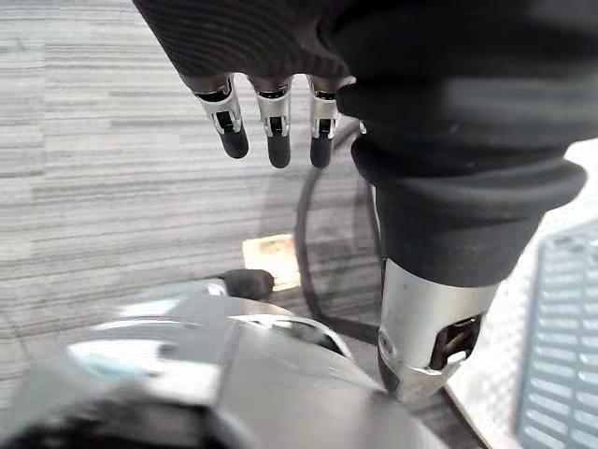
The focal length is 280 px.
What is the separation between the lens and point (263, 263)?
576mm

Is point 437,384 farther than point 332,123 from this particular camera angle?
No

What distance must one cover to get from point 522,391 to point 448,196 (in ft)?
1.08

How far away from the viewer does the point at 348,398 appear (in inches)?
5.00

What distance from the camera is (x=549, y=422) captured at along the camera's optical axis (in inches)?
9.66

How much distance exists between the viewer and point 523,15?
3.9 centimetres

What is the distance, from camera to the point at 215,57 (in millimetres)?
86

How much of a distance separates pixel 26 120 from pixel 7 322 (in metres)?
0.37

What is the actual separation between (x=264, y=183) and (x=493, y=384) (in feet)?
1.64

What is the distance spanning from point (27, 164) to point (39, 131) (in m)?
0.07

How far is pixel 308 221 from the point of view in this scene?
0.61m

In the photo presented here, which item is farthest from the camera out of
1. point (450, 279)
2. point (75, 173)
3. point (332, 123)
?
point (75, 173)

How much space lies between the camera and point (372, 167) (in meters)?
0.07

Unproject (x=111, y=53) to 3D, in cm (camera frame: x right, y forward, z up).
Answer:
(-41.0, 59.1, 37.8)

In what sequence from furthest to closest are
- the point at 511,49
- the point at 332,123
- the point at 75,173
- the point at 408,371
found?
the point at 75,173 > the point at 332,123 > the point at 408,371 > the point at 511,49

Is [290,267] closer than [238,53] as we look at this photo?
No

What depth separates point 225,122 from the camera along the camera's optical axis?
15.5 cm

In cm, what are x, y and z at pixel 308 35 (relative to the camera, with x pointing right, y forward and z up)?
(0.0, 6.8, 4.7)

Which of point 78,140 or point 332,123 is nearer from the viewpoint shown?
point 332,123

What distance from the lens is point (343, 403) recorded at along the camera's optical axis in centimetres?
12.3

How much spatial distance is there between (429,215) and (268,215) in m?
0.54

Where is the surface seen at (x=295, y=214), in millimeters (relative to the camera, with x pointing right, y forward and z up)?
(-24, 609, 41)

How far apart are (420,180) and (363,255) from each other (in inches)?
22.76
